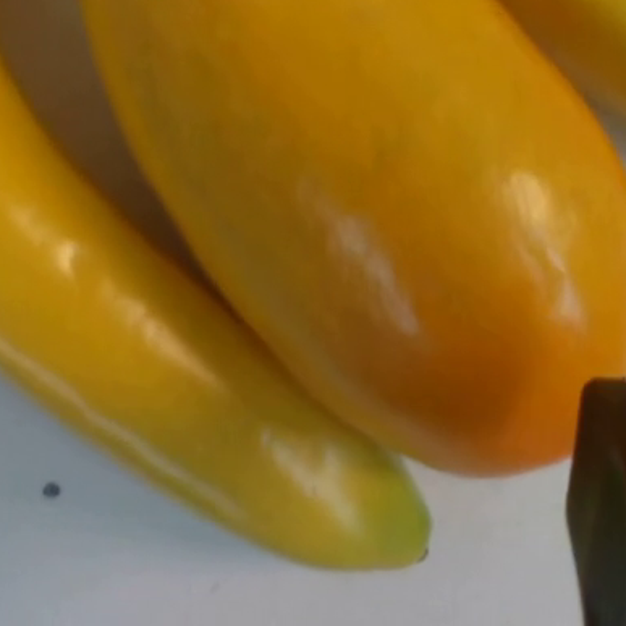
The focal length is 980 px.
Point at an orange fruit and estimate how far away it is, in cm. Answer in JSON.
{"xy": [376, 175], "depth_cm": 12.6}
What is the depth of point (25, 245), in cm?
15.2
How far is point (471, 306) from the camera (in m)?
0.129
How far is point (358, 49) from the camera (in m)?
0.125
